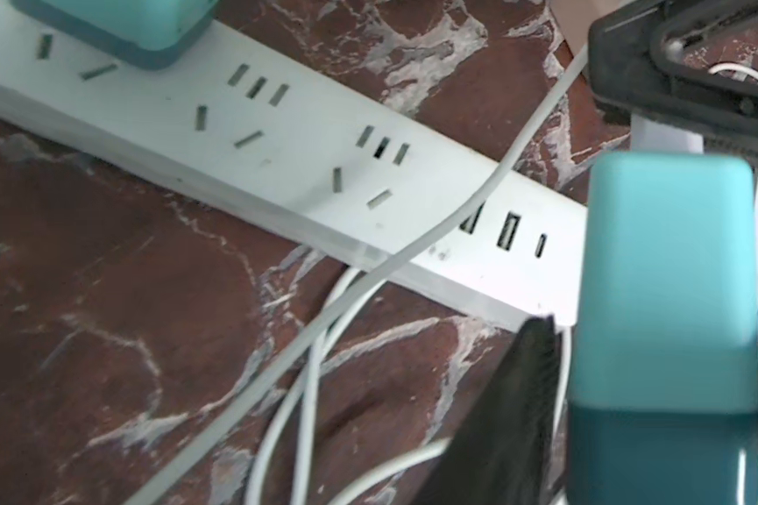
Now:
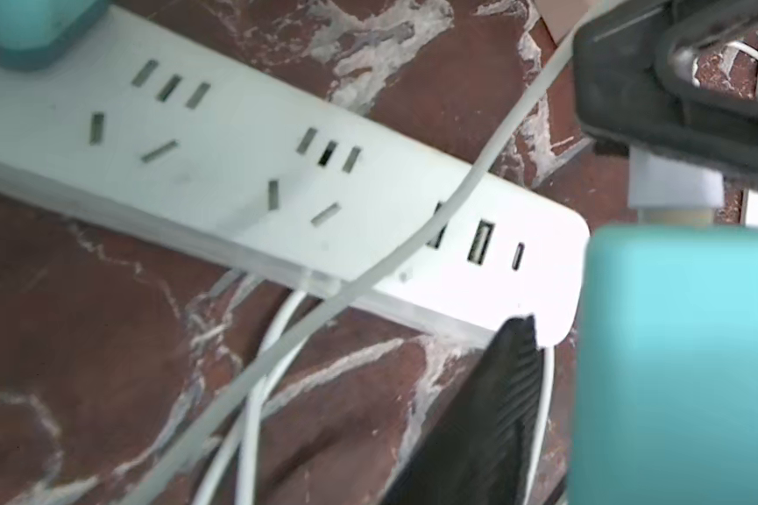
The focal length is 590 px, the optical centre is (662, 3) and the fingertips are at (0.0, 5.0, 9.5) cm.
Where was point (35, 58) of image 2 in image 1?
[161, 58]
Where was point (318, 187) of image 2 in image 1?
[373, 175]
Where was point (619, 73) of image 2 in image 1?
[623, 56]
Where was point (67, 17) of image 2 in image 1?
[186, 26]
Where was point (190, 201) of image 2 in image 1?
[271, 181]
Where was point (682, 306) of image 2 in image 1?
[658, 202]
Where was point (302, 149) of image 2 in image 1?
[361, 143]
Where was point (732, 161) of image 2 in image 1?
[707, 122]
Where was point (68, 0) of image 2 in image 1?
[189, 11]
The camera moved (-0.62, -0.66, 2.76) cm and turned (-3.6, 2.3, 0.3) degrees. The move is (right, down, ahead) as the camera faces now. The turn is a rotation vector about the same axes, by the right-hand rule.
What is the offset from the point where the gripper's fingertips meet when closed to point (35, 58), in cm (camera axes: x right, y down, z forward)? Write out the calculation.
In image 1: (161, 58)
Lens distortion: small
Corrected for the turn = (161, 58) rotated by (3.6, -2.3, -0.3) degrees = (121, 25)
Disparity in x = 121 − 35 = 86 px
Pixels from centre = 121 − 662 = -541 px
Depth = (focal length × move right − pixels from centre × move ahead) / disparity = (590 × (-0.62) − (-541) × 2.76) / 86 = (-365.8 − (-1493.16)) / 86 = 1127.36 / 86 = 13.1 cm
Right of the camera = (x − centre x) × depth / focal length = (35 − 662) × 13.1 / 590 = -13.9 cm
Down from the camera = (y − centre y) × depth / focal length = (58 − 3) × 13.1 / 590 = 1.2 cm
From the fingertips = (right, down, depth) − fingertips = (-13.9, 1.2, 13.1) − (0.0, 5.0, 9.5) = (-13.9, -3.8, 3.6) cm
Would the fingertips close on that exact spot? no
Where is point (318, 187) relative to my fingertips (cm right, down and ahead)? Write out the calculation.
In image 1: (373, 175)
Lens distortion: small
Corrected for the turn = (373, 175) rotated by (3.6, -2.3, -0.3) degrees = (349, 140)
Disparity in y = 140 − 187 = -47 px
Pixels from centre = 140 − 3 = 137 px
Depth = (focal length × move down − pixels from centre × move ahead) / disparity = (590 × (-0.66) − 137 × 2.76) / (-47) = (-389.4 − 378.12) / (-47) = -767.52 / (-47) = 16.3 cm
Right of the camera ≈ -9.5 cm
Down from the camera ≈ 4.8 cm
From the fingertips = (right, down, depth) − fingertips = (-9.5, 4.8, 16.3) − (0.0, 5.0, 9.5) = (-9.5, -0.2, 6.8) cm
Would the fingertips close on that exact spot? no
